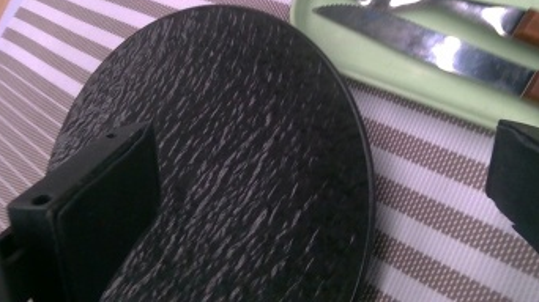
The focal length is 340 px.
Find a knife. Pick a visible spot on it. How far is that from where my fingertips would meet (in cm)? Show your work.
Where the fingertips would meet: pixel (316, 136), depth ≈ 11.4 cm
Knife: pixel (457, 57), depth ≈ 15.1 cm
Ahead = object depth − fingertip depth = 15.1 − 11.4 = 3.7 cm
Right of the fingertips ≈ 6.6 cm
Down from the fingertips ≈ -3.2 cm
Straight-line distance = √(ahead² + right² + down²) = √(3.7² + 6.6² + (-3.2)²) = 8.2 cm
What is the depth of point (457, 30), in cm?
15.7
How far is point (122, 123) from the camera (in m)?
0.215
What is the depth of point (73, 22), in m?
0.285
